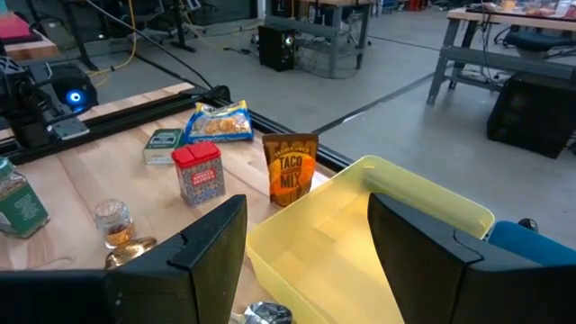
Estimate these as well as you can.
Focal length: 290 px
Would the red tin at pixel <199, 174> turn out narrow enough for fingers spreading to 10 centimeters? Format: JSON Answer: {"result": true}
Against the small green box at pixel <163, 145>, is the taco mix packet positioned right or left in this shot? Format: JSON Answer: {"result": "right"}
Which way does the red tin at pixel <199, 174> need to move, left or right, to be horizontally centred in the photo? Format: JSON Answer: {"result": "right"}
